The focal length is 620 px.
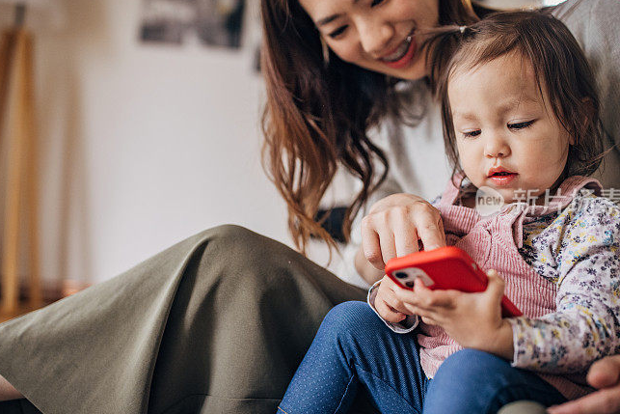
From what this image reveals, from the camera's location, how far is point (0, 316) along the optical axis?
2.57 metres

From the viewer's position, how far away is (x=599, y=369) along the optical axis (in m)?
0.61

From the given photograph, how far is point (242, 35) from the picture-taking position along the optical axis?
3.14 metres

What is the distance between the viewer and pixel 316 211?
1.33 m

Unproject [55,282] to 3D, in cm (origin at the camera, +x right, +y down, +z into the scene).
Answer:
(-129, 38, 315)

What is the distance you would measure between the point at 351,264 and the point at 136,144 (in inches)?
88.2

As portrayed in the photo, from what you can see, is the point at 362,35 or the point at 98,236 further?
the point at 98,236

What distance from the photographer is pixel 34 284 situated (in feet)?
9.69

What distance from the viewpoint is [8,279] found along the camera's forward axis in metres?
2.81

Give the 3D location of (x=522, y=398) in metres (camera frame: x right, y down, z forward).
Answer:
(0.21, 0.19, 0.63)

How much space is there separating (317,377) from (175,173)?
2.48 m

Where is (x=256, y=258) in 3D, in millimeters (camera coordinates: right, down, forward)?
(-75, 71, 861)

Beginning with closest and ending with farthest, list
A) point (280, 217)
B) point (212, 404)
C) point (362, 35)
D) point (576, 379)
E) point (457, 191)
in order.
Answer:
point (576, 379) < point (212, 404) < point (457, 191) < point (362, 35) < point (280, 217)

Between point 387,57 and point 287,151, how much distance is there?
276 mm

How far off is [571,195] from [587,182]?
34 millimetres

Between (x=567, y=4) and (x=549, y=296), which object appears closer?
(x=549, y=296)

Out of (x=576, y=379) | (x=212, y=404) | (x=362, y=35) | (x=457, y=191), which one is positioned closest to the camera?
(x=576, y=379)

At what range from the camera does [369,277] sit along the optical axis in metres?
1.04

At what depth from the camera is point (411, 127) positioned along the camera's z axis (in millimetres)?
1382

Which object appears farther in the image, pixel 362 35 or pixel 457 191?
pixel 362 35

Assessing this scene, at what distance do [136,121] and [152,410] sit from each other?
251cm

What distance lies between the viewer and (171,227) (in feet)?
10.3

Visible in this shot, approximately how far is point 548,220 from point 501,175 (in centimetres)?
8
